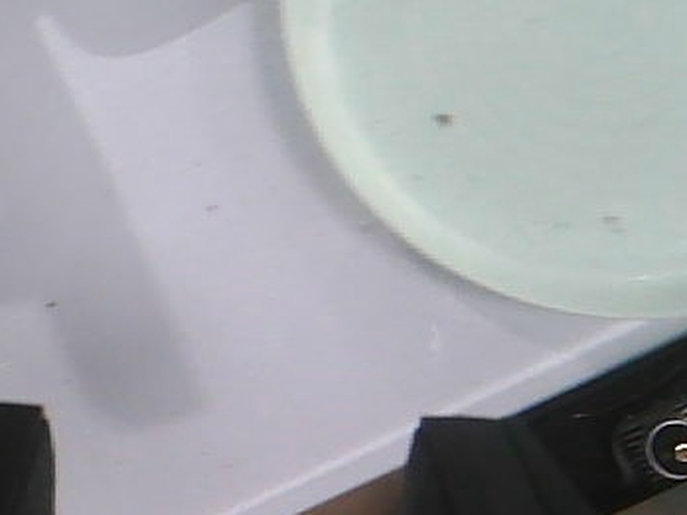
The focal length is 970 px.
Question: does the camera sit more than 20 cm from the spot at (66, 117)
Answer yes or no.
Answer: Yes.

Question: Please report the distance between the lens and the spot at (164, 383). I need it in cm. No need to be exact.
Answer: 31 cm.

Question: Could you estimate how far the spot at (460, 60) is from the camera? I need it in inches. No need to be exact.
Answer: 12 in.

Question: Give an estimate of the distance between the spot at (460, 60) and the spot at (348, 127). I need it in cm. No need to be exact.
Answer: 4 cm.

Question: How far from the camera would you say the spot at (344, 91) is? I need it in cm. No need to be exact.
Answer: 30 cm.

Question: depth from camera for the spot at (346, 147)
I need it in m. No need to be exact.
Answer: 0.29 m.

